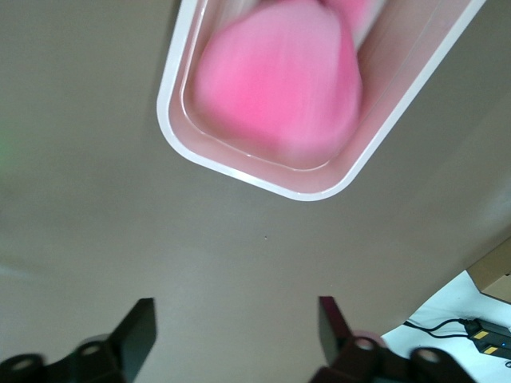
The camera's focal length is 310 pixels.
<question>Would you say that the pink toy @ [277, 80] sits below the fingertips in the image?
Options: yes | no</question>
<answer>no</answer>
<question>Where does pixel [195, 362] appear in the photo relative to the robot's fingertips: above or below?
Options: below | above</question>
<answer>below</answer>
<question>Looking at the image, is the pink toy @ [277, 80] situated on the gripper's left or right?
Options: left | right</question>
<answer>right</answer>
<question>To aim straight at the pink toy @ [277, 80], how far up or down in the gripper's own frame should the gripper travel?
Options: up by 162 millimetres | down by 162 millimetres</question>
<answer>up by 162 millimetres</answer>
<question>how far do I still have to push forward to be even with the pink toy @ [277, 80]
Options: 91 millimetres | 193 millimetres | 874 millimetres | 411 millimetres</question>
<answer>193 millimetres</answer>
